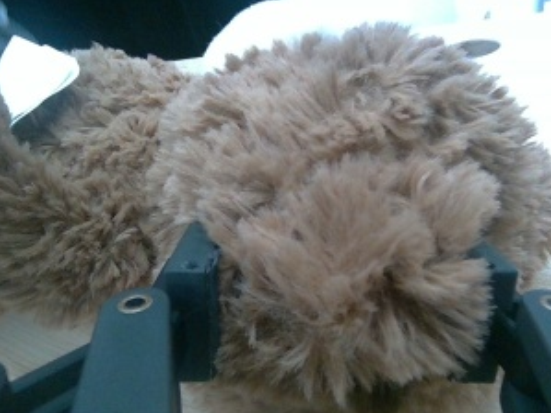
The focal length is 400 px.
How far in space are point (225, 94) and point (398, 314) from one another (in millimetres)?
60

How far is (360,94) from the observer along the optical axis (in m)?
0.083

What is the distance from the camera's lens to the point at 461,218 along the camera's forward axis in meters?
0.072

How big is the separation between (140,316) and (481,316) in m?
0.057

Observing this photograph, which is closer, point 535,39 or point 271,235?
point 271,235

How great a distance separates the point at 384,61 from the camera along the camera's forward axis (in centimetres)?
8.5

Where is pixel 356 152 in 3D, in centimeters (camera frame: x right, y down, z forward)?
(1.6, -1.1, 7.8)

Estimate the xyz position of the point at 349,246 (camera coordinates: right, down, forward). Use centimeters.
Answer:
(1.3, 0.7, 7.0)

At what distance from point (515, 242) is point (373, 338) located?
0.149ft

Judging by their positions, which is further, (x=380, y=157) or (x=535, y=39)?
(x=535, y=39)

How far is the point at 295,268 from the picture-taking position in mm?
70

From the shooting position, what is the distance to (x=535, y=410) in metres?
0.060

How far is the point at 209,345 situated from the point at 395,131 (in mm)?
54

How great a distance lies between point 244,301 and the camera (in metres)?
0.075

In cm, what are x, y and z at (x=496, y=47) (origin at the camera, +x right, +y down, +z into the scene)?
(19.8, -14.3, 35.2)

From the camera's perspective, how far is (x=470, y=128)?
0.275ft

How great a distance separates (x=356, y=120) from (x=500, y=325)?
0.150ft

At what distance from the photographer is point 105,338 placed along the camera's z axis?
0.058m

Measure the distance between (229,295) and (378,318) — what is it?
0.091 feet

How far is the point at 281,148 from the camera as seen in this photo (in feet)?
0.267
